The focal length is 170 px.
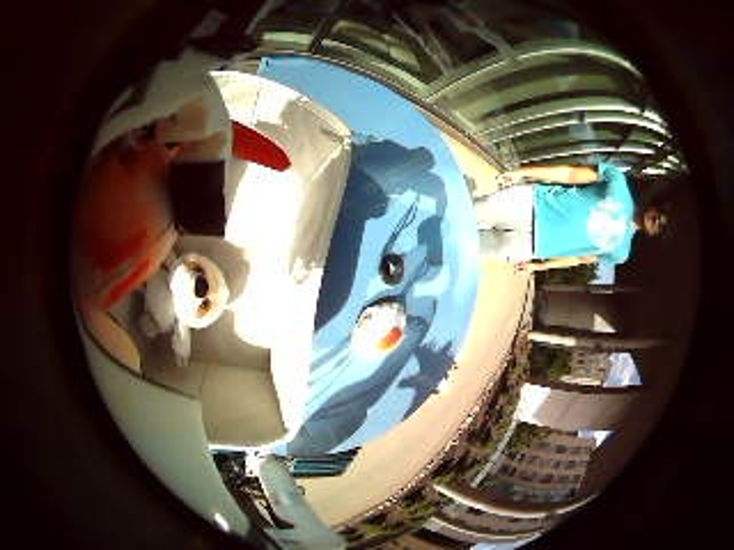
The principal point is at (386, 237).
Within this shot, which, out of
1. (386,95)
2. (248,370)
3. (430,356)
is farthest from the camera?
(430,356)

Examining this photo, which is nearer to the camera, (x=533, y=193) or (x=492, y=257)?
(x=533, y=193)

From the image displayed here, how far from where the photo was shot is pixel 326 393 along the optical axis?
0.29 meters

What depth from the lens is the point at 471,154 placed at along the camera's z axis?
7.887 ft

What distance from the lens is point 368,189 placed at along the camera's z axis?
356mm

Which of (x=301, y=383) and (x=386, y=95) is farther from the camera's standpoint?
(x=386, y=95)

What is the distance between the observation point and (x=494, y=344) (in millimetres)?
3190

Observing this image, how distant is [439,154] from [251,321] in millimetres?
665

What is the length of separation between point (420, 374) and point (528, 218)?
80.1 centimetres

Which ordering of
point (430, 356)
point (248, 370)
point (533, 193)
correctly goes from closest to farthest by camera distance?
1. point (248, 370)
2. point (430, 356)
3. point (533, 193)

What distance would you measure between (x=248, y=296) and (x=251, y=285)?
0.059 ft

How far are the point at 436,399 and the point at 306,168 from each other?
9.137 ft

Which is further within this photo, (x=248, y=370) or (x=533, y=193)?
(x=533, y=193)

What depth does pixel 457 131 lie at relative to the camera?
1.89 meters

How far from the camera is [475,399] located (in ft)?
9.72

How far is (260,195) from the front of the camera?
22.1cm

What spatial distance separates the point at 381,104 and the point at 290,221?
0.41 meters

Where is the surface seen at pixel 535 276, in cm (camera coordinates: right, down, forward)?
(715.0, 107.1, 646.6)

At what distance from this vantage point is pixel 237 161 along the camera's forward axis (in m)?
0.19

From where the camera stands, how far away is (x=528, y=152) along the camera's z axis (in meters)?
3.35

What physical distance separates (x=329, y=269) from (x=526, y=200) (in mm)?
881

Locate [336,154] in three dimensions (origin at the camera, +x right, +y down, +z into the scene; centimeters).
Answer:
(-5.1, -10.5, 16.4)

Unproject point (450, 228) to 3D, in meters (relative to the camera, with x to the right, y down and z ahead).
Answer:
(0.223, -0.085, 0.558)
